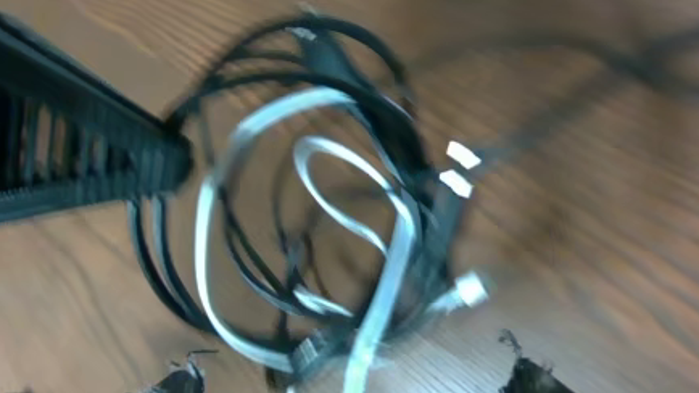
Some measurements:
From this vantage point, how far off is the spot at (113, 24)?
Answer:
Roughly 622 mm.
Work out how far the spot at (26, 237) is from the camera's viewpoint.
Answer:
Roughly 621 mm.
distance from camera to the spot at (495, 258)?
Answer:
Roughly 321 mm.
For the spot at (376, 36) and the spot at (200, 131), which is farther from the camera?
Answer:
The spot at (200, 131).
